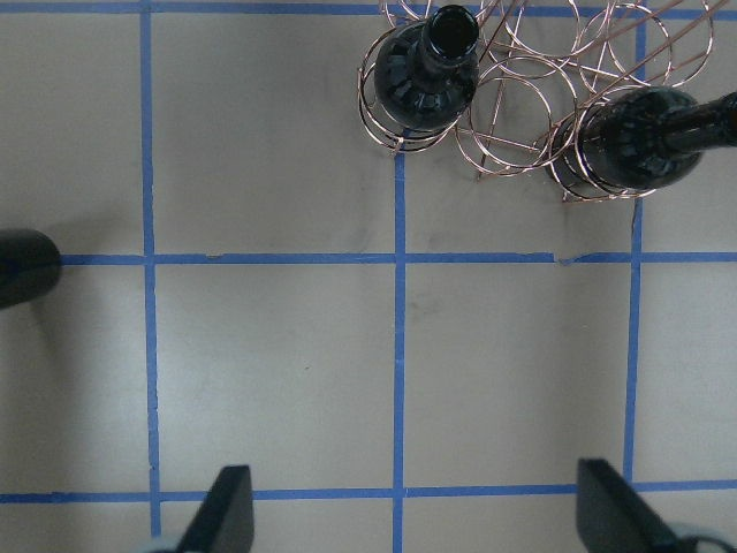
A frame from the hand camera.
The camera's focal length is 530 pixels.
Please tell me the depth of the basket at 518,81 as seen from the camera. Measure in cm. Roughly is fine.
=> 52cm
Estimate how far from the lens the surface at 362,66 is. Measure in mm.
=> 491mm
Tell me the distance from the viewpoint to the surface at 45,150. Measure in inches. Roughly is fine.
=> 20in
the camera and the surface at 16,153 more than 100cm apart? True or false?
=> False
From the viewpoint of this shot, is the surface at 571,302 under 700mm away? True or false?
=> True
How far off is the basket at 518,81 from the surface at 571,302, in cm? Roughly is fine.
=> 22cm
